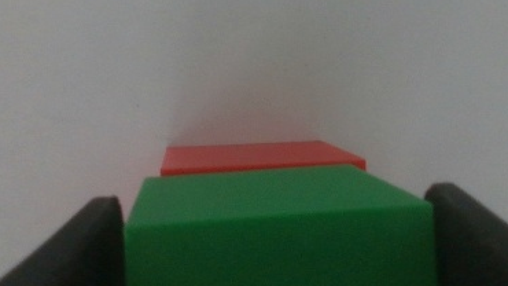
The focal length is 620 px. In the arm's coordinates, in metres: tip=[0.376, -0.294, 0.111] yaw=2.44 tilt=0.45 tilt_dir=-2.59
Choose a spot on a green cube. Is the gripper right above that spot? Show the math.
Green cube: pixel (279, 255)
Spot straight below the gripper: (287, 233)
Error right in the picture ~ -0.004 m
Error up in the picture ~ 0.000 m
Picture right, in the arm's axes = (cos(yaw), sin(yaw)) = (cos(2.44), sin(2.44)) = (-0.764, 0.645)
Picture up, in the arm's axes = (-sin(yaw), cos(yaw)) = (-0.645, -0.764)
Move = error right * picture right + error up * picture up = -0.004 * (-0.764, 0.645) + 0.000 * (-0.645, -0.764) = (0.003, -0.003) m
New position = tip + move = (0.376, -0.294) + (0.003, -0.003) = (0.379, -0.297) m
Distance to move = sqrt(0.003**2 + (-0.003)**2) = 0.004 m
Lined up (within 0.02 m)? 0.004 < 0.02, so yes
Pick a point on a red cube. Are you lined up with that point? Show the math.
Red cube: pixel (261, 160)
Spot straight below the gripper: (287, 233)
Error right in the picture ~ 0.004 m
Error up in the picture ~ 0.009 m
Picture right, in the arm's axes = (cos(yaw), sin(yaw)) = (cos(2.44), sin(2.44)) = (-0.764, 0.645)
Picture up, in the arm's axes = (-sin(yaw), cos(yaw)) = (-0.645, -0.764)
Move = error right * picture right + error up * picture up = 0.004 * (-0.764, 0.645) + 0.009 * (-0.645, -0.764) = (-0.009, -0.004) m
New position = tip + move = (0.376, -0.294) + (-0.009, -0.004) = (0.367, -0.298) m
Distance to move = sqrt((-0.009)**2 + (-0.004)**2) = 0.010 m
Lined up (within 0.02 m)? 0.010 < 0.02, so yes
